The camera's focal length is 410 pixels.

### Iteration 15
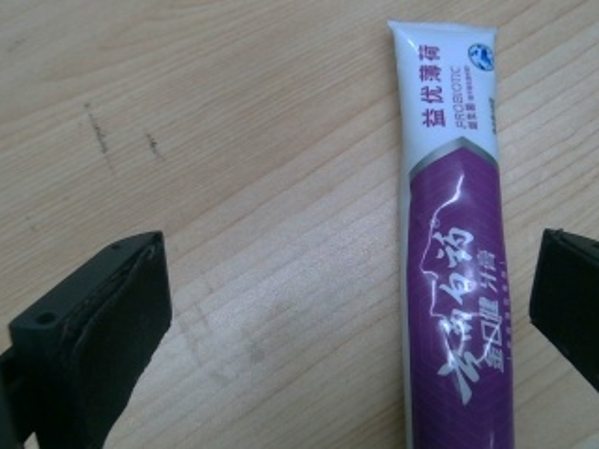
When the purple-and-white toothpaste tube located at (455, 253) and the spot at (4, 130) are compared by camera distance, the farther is the spot at (4, 130).
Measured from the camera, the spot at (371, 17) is 18.3 cm away.
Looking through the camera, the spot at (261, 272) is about 15.8 cm away.

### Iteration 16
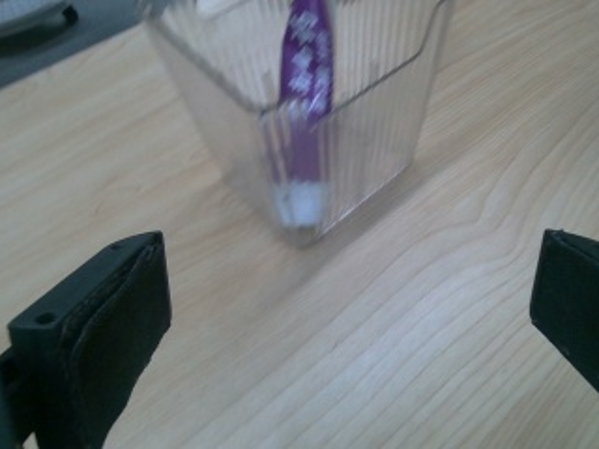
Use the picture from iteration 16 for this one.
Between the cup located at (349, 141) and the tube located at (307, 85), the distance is 3.7 cm.
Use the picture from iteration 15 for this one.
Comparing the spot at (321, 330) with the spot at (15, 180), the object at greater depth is the spot at (15, 180).
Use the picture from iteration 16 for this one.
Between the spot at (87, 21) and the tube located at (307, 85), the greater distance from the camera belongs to the spot at (87, 21).
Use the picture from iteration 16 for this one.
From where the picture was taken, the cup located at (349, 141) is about 18.5 cm away.
